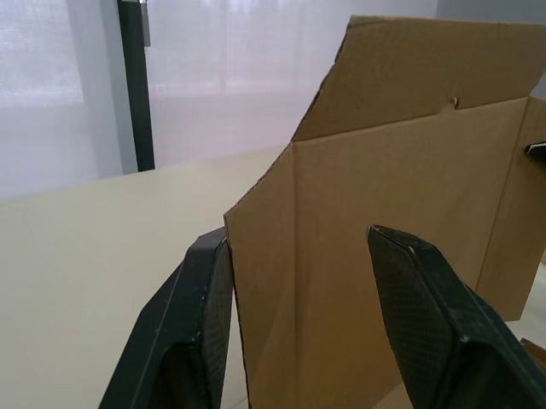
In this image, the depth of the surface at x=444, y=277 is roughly 2.7 inches.
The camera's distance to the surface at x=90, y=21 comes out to 23.8 inches.
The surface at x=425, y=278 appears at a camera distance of 2.7 inches.
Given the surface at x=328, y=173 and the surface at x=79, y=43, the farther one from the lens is the surface at x=79, y=43.
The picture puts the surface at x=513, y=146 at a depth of 8.3 inches.
